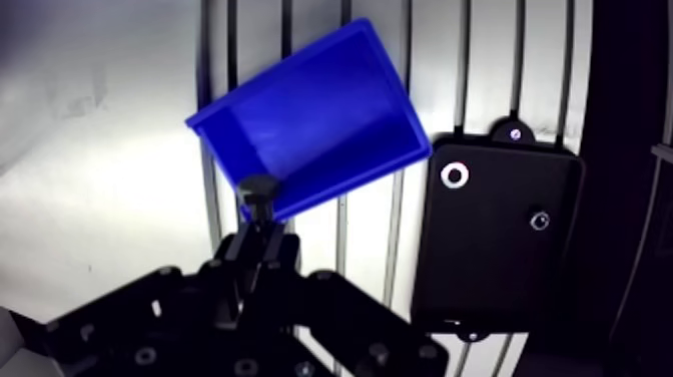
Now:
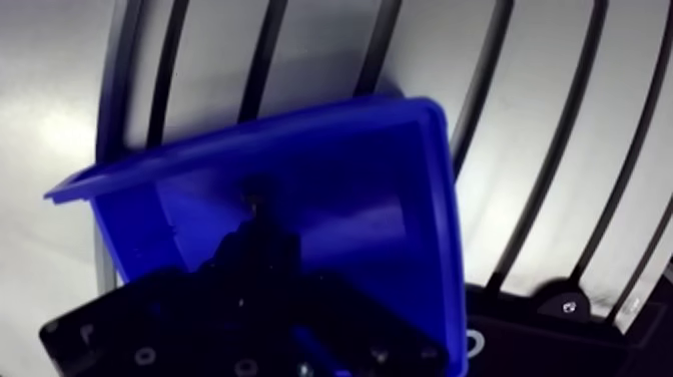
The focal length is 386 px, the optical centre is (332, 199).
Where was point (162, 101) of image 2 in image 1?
[231, 71]
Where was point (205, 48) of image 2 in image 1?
[252, 34]
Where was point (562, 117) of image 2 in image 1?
[463, 17]
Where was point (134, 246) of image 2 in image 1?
[231, 156]
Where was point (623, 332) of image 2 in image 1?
[576, 154]
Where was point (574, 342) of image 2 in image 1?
[535, 163]
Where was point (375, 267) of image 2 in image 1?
[379, 132]
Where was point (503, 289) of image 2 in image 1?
[465, 132]
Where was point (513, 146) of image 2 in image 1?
[437, 41]
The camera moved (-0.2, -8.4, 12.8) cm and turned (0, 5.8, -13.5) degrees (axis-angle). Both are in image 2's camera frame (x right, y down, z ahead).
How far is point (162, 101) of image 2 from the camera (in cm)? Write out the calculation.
In image 1: (231, 71)
Lens distortion: too large to triangulate
Estimated depth ≈ 18.7 cm
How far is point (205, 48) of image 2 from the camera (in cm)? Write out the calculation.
In image 1: (252, 34)
Lens distortion: too large to triangulate
Estimated depth ≈ 16.8 cm
